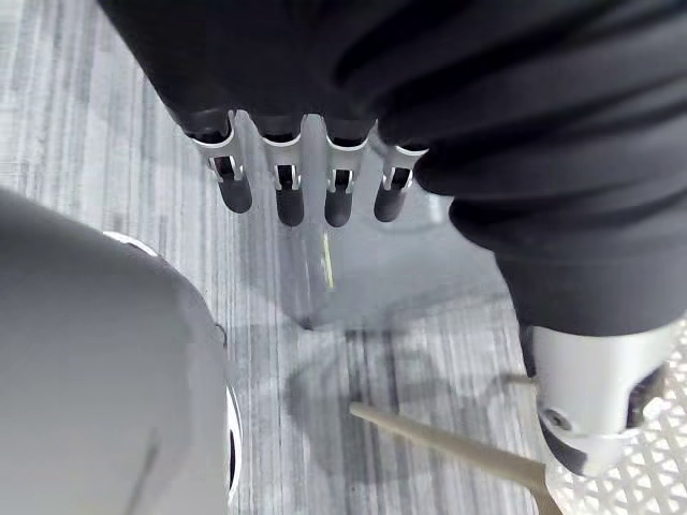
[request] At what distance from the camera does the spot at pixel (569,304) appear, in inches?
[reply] Roughly 3.3 in.
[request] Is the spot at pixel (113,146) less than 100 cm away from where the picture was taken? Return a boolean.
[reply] true
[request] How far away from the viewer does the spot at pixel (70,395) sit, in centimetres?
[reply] 8.7 cm or so.
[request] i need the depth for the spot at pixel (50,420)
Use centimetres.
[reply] Approximately 8.1 cm.
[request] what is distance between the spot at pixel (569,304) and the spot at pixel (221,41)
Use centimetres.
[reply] That's roughly 9.8 cm.
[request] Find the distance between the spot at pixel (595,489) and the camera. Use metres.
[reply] About 0.227 m from the camera.
